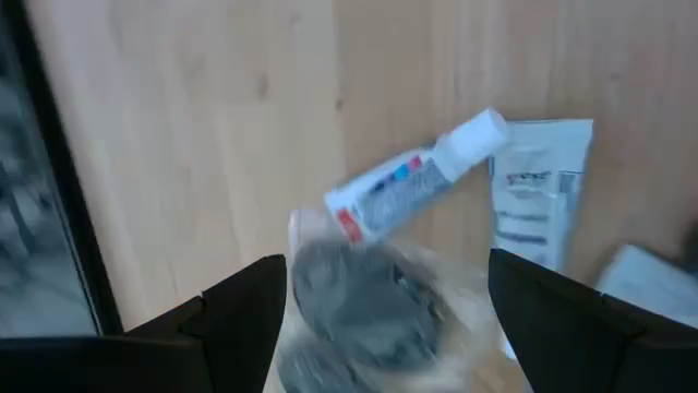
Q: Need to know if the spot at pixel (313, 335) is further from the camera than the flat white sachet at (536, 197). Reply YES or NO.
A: YES.
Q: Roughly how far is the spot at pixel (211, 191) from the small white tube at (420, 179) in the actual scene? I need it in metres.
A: ~0.161 m.
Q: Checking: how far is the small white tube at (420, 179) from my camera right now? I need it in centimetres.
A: ~15.4 cm.
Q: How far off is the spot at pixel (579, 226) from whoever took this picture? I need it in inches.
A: ~5.6 in.
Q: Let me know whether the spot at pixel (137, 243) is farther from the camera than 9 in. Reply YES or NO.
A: YES.
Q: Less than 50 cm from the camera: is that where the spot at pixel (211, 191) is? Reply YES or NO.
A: YES.
